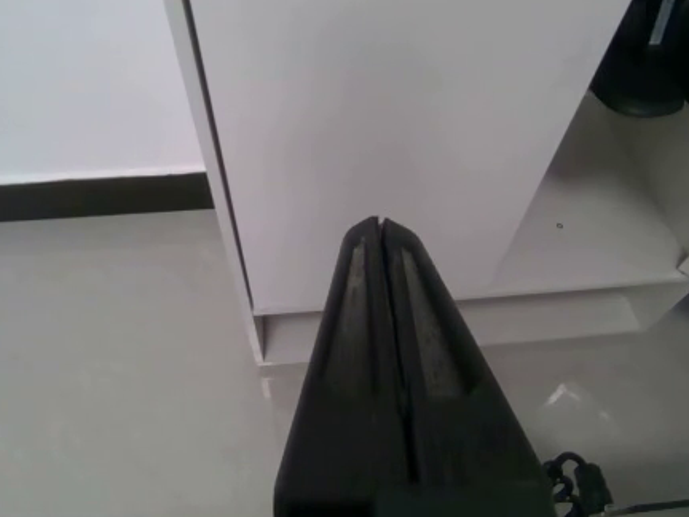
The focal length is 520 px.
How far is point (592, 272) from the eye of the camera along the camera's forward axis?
1.669ft

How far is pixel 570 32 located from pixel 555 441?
428 mm

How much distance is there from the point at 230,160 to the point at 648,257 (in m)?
0.42

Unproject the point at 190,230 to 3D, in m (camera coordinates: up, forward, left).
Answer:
(0.035, 0.653, 0.196)

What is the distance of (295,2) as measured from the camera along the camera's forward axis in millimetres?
245

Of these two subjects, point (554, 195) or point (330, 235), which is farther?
point (554, 195)

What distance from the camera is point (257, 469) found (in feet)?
1.69

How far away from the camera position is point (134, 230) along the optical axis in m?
0.65

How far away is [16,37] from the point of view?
0.48 meters

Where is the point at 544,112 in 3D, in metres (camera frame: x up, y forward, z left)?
(0.090, 0.321, -0.123)

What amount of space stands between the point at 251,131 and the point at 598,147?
0.45m

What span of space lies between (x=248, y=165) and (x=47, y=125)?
362 millimetres

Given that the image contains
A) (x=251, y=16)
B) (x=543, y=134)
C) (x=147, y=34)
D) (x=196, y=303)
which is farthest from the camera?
(x=196, y=303)

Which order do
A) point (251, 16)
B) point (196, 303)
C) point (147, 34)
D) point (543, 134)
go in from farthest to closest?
point (196, 303) → point (147, 34) → point (543, 134) → point (251, 16)

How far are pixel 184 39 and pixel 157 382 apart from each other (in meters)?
0.41

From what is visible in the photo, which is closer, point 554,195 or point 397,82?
point 397,82

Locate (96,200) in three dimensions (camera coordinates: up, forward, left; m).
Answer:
(0.072, 0.635, 0.308)

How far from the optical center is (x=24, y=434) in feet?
1.70

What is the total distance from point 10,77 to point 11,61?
0.72 inches

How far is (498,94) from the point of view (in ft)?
1.00

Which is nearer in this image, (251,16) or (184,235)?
(251,16)

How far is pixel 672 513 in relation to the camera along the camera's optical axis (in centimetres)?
52.4

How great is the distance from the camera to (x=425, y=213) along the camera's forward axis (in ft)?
1.26
